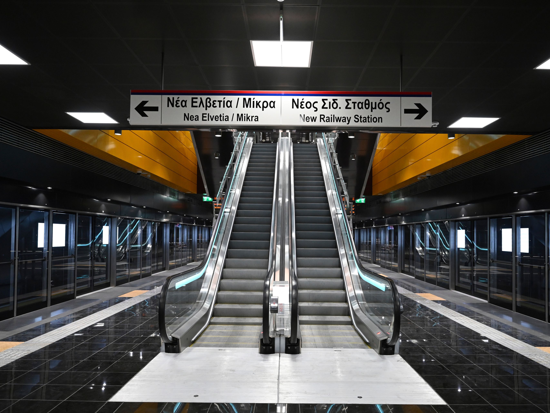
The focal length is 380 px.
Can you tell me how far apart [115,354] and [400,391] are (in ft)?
12.2

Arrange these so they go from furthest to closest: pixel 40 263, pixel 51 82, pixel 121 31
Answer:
pixel 40 263 → pixel 51 82 → pixel 121 31

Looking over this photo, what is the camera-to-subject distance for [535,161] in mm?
7195

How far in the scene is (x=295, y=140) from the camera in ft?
65.9

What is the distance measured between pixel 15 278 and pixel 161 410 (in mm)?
5868

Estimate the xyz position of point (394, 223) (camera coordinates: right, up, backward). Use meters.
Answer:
(5.23, -0.75, -16.46)

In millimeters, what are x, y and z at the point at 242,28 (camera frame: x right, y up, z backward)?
(-342, 1896, -4048)

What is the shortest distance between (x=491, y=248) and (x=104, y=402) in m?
9.12

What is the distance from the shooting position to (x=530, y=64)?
4499 mm

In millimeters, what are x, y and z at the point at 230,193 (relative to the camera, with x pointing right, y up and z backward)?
(-1141, 336, -9897)

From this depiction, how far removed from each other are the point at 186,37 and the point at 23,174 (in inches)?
200

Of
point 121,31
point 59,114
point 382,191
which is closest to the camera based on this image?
point 121,31

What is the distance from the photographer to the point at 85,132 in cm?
944

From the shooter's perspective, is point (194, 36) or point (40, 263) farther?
point (40, 263)

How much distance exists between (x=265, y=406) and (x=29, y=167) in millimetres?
6662

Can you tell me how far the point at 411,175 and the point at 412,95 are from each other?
9890mm

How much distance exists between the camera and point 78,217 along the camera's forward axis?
9935 mm

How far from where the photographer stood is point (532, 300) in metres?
7.89

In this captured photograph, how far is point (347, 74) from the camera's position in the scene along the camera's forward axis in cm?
513

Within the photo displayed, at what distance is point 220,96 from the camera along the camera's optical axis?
440 centimetres

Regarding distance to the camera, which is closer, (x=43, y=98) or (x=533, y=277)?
(x=43, y=98)

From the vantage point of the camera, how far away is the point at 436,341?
19.3 feet

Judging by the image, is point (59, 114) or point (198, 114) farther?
point (59, 114)
